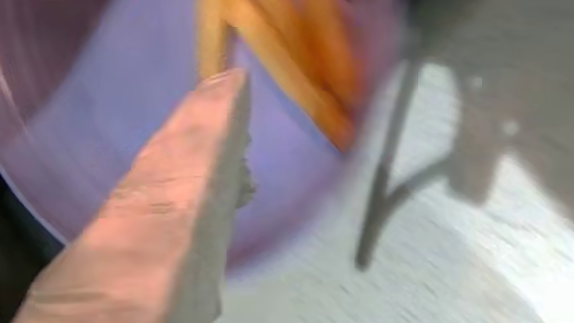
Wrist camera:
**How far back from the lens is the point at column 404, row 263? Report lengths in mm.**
278 mm

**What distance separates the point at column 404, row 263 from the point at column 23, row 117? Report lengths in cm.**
16.2 cm

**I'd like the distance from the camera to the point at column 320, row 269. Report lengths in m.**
0.304 m

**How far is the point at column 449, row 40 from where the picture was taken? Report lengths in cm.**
24.4 cm

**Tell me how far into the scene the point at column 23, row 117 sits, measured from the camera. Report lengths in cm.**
20.0 cm

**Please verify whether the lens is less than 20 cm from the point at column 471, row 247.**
no

